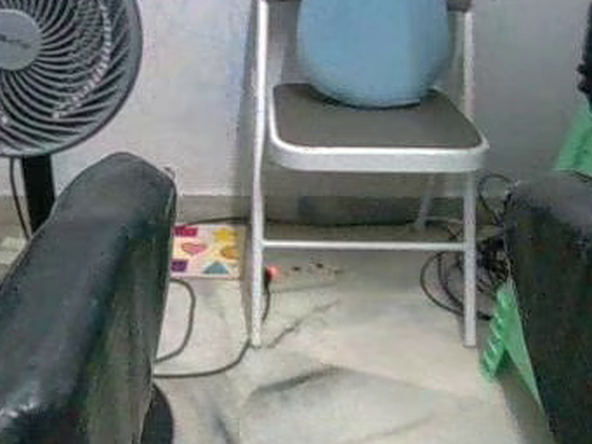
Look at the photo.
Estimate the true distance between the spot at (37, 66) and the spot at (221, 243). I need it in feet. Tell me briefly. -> Between the spot at (37, 66) and the spot at (221, 243), the distance is 2.8 ft.
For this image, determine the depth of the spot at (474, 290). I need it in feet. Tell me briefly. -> Measured from the camera, the spot at (474, 290) is 4.3 ft away.
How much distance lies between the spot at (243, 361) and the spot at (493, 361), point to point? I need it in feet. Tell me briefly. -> The real-world distance between the spot at (243, 361) and the spot at (493, 361) is approximately 1.4 ft.
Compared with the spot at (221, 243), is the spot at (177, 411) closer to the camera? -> yes
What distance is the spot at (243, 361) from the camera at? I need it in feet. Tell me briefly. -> Relative to the camera, the spot at (243, 361) sits at a depth of 4.1 ft.
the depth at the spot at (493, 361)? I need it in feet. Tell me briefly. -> The spot at (493, 361) has a depth from the camera of 4.1 ft.
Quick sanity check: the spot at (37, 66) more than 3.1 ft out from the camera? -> no
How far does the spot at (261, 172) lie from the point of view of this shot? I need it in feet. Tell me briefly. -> In this image, the depth of the spot at (261, 172) is roughly 4.2 ft.
